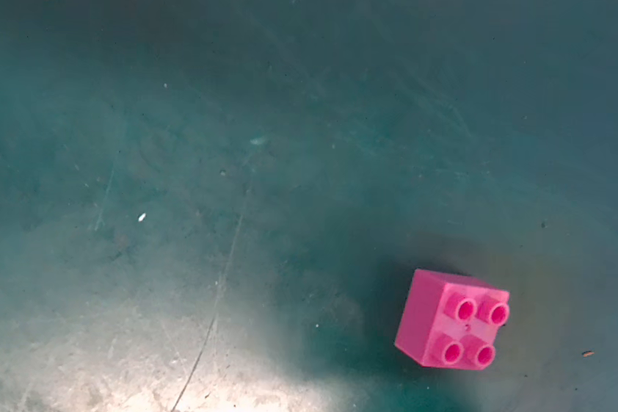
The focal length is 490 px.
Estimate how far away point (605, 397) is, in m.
0.260
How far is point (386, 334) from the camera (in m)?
0.203
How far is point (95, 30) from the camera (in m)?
0.140
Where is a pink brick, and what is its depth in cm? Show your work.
Pixel: (456, 311)
Opposite edges: (404, 309), (495, 335)
Apparent size = sqrt((495 - 404)^2 + (335 - 309)^2) = 95 px
True size: about 3.6 cm
Depth = focal length * true size / apparent size = 490 * 3.6 / 95 = 18.6 cm
